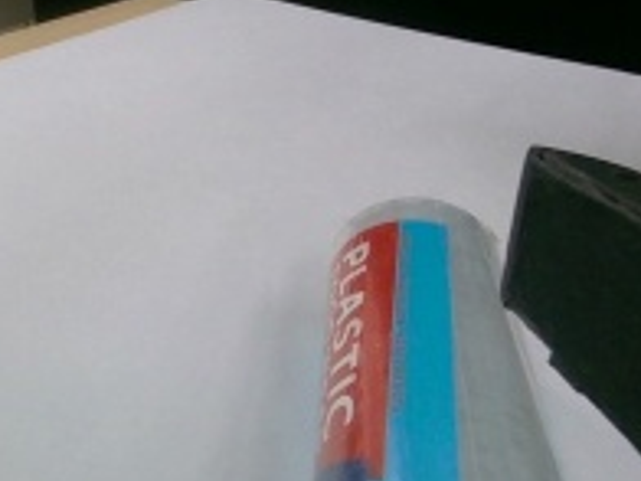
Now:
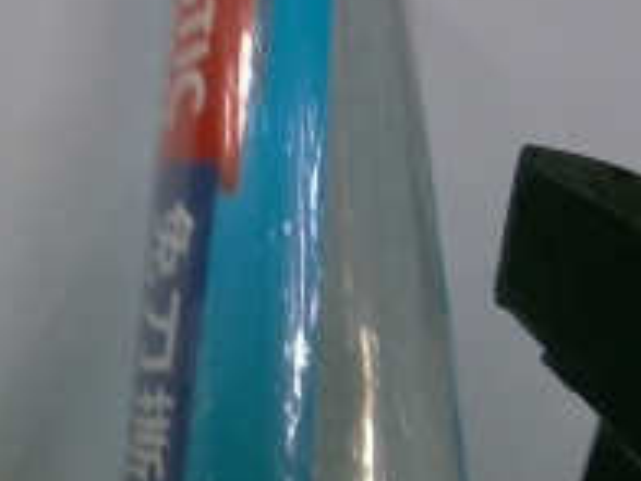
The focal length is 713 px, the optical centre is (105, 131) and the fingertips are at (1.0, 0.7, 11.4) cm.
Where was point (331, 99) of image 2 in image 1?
[460, 416]
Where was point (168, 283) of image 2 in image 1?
out of view
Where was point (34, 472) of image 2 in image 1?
out of view
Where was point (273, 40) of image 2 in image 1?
[407, 373]
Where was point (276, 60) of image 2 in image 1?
[411, 386]
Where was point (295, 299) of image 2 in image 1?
out of view
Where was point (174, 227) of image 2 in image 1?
out of view
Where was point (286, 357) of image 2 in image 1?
out of view
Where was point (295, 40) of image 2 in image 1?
[426, 373]
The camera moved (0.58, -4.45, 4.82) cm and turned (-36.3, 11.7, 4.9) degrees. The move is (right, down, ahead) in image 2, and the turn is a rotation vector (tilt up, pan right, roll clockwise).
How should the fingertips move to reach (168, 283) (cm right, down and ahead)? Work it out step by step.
Same point in image 1: out of view, so can't triangulate
Estimated depth ~ 13.2 cm
Right of the camera = (x - centre x) * depth / focal length = (168 - 105) * 13.2 / 713 = 1.2 cm
Down from the camera = (y - centre y) * depth / focal length = (283 - 131) * 13.2 / 713 = 2.8 cm
Offset = (right, down, depth) - fingertips = (1.2, 2.8, 13.2) - (1.0, 0.7, 11.4) = (0.2, 2.1, 1.8) cm
Between the fingers? no
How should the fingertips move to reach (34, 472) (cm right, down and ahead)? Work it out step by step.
Same point in image 1: out of view, so can't triangulate
Estimated depth ~ 15.2 cm
Right of the camera = (x - centre x) * depth / focal length = (34 - 105) * 15.2 / 713 = -1.5 cm
Down from the camera = (y - centre y) * depth / focal length = (472 - 131) * 15.2 / 713 = 7.3 cm
Offset = (right, down, depth) - fingertips = (-1.5, 7.3, 15.2) - (1.0, 0.7, 11.4) = (-2.5, 6.6, 3.8) cm
Between the fingers? no
